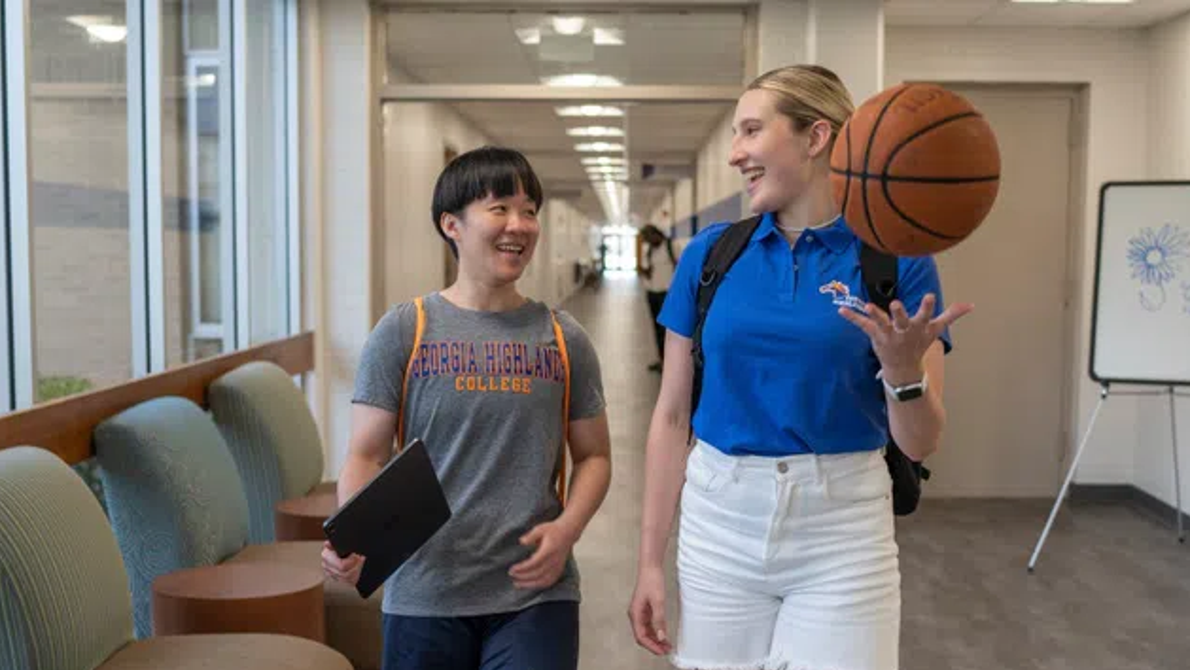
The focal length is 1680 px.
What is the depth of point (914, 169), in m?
2.416
